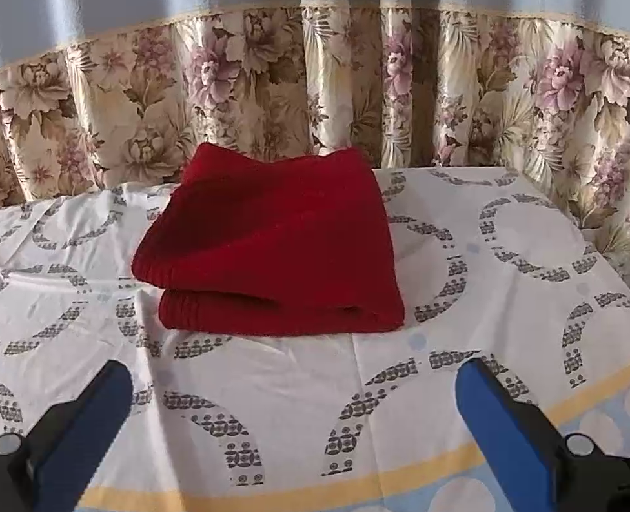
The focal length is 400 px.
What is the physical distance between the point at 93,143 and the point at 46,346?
432 millimetres

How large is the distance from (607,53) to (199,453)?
76.3 centimetres

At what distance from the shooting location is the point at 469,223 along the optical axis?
0.45 metres

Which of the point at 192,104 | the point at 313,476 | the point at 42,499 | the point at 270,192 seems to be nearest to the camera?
the point at 42,499

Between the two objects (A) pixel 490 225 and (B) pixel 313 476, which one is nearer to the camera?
(B) pixel 313 476

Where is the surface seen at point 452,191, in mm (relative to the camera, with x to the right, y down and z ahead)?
(188, -87, 513)

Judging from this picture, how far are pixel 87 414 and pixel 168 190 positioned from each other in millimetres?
505

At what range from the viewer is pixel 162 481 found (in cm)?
21.7

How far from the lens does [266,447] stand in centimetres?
24.3

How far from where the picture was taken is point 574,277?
36.0cm

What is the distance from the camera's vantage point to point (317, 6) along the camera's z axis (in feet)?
1.69

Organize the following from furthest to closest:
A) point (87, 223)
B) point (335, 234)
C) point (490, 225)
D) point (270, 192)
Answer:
point (87, 223) → point (490, 225) → point (270, 192) → point (335, 234)

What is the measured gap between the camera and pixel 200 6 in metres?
0.49

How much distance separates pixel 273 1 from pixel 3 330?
63.0 centimetres

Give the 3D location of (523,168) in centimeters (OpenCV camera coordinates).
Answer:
(36.5, -14.9, 61.3)

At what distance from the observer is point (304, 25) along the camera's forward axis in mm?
554

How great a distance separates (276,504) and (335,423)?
72 millimetres

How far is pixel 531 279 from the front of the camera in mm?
365

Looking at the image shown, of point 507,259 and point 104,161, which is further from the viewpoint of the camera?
point 104,161

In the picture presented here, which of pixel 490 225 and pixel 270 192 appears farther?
pixel 490 225

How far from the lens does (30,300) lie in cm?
36.4

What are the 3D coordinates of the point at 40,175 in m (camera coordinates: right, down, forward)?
(-0.587, -0.171, 0.693)

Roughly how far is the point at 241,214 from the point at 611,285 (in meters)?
0.40
